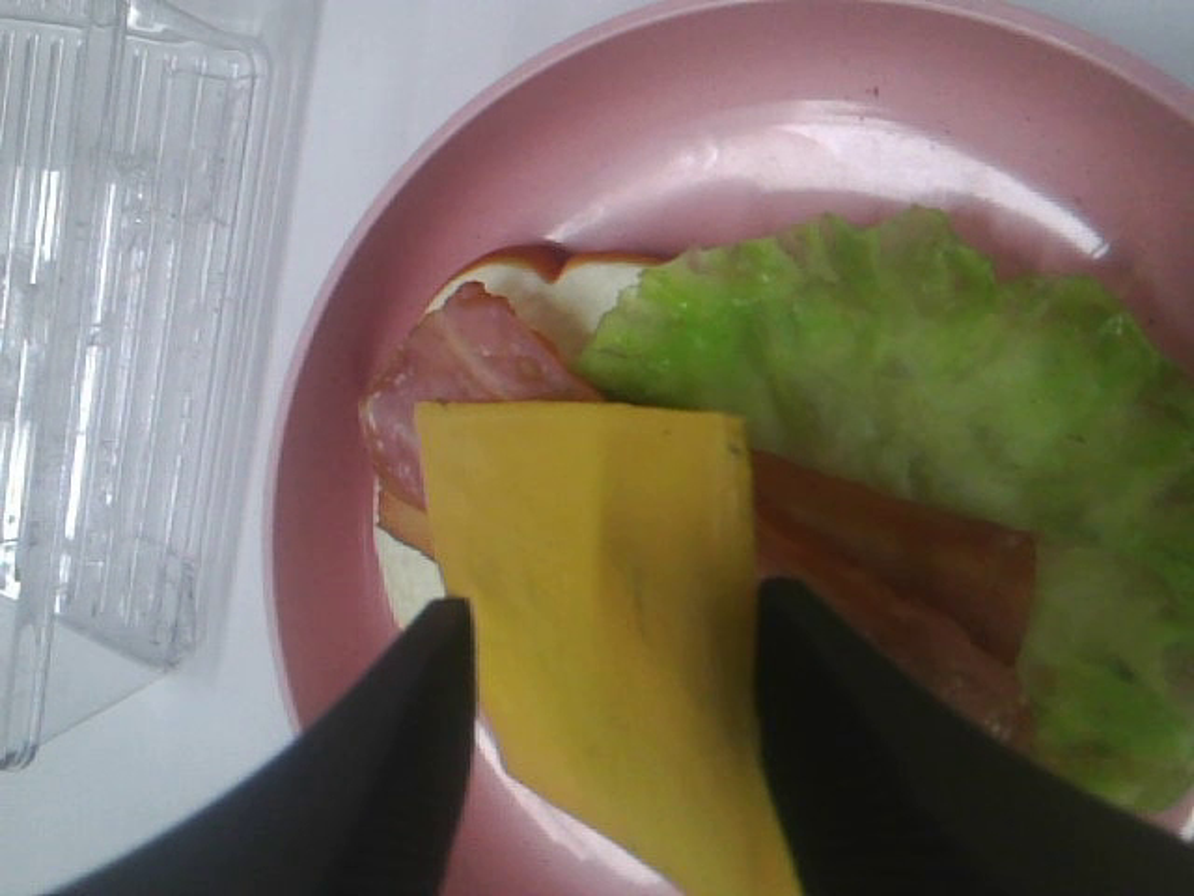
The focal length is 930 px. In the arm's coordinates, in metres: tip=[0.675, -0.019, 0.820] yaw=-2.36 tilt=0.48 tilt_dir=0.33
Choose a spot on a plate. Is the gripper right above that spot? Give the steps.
Plate: at (681, 126)
Going straight down, the gripper lands at: (620, 635)
Offset right in the picture: about -0.016 m, ignoring height (the point only appears right of the landing spot because of the viewpoint)
Offset up in the picture: about 0.076 m
Picture right, in the arm's axes = (cos(yaw), sin(yaw)) = (cos(-2.36), sin(-2.36)) = (-0.710, -0.704)
Picture up, in the arm's axes = (-sin(yaw), cos(yaw)) = (0.704, -0.710)
Move = offset right * picture right + offset up * picture up = -0.016 * (-0.710, -0.704) + 0.076 * (0.704, -0.710) = (0.065, -0.043) m
Goal = tip + move = (0.675, -0.019) + (0.065, -0.043) = (0.740, -0.062) m
Distance to move = sqrt(0.065^2 + (-0.043)^2) = 0.078 m
Lined up (within 0.02 m)? 0.078 >= 0.02, so no
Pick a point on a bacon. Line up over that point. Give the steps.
Bacon: at (471, 353)
Going straight down, the gripper lands at: (620, 635)
Offset right in the picture: about -0.047 m
Offset up in the picture: about 0.032 m
Picture right, in the arm's axes = (cos(yaw), sin(yaw)) = (cos(-2.36), sin(-2.36)) = (-0.710, -0.704)
Picture up, in the arm's axes = (-sin(yaw), cos(yaw)) = (0.704, -0.710)
Move = offset right * picture right + offset up * picture up = -0.047 * (-0.710, -0.704) + 0.032 * (0.704, -0.710) = (0.056, 0.010) m
Goal = tip + move = (0.675, -0.019) + (0.056, 0.010) = (0.731, -0.009) m
Distance to move = sqrt(0.056^2 + 0.010^2) = 0.057 m
Lined up before the move (within 0.02 m)? 0.057 >= 0.02, so no
